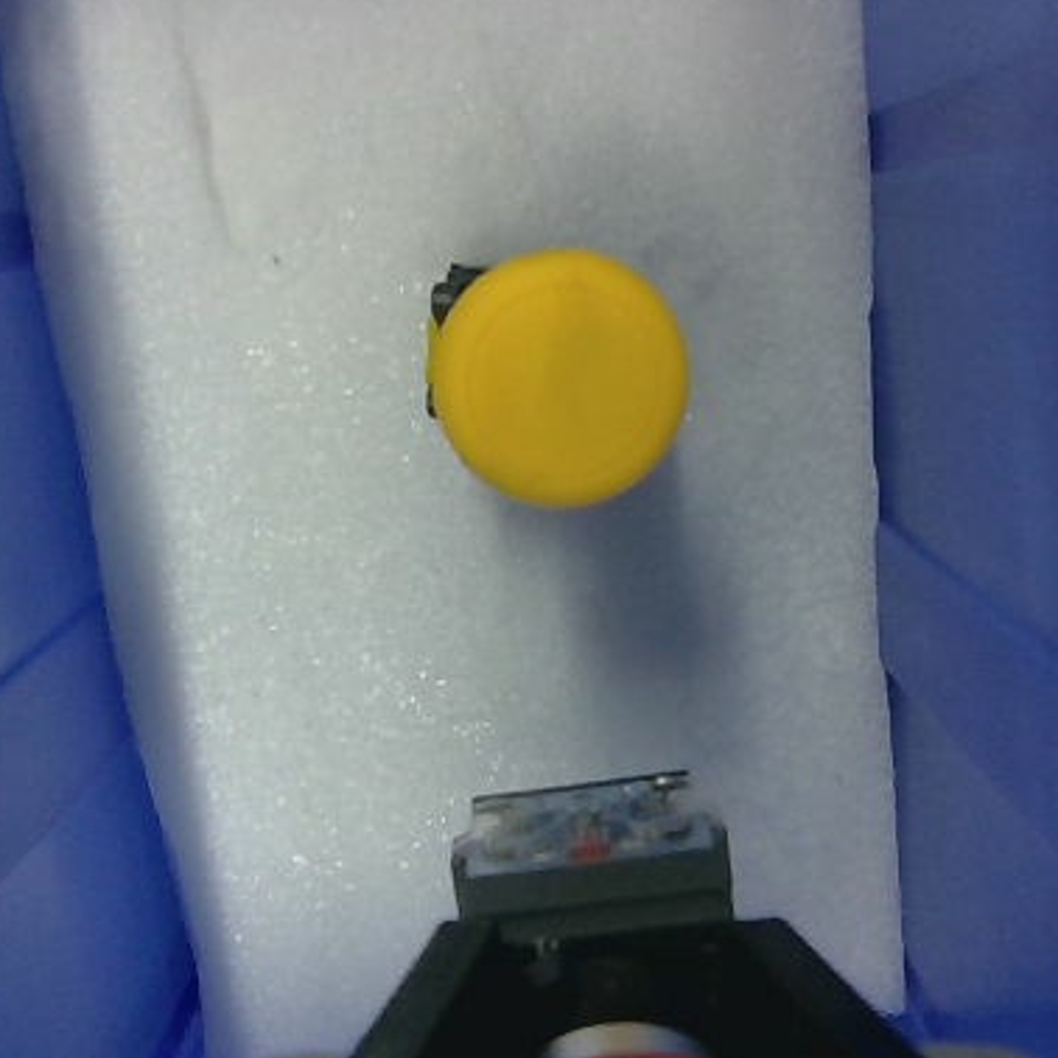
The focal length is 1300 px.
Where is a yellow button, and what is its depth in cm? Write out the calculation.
Pixel: (558, 356)
Edges: (434, 404), (684, 354)
Apparent size = √((684 - 434)² + (404 - 354)²) = 255 px
Real size ≈ 3.8 cm
Depth = focal length · real size / apparent size = 1300 · 3.8 / 255 = 19.4 cm
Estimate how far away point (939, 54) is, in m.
0.22
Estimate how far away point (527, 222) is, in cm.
26.4
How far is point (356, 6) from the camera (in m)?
0.26
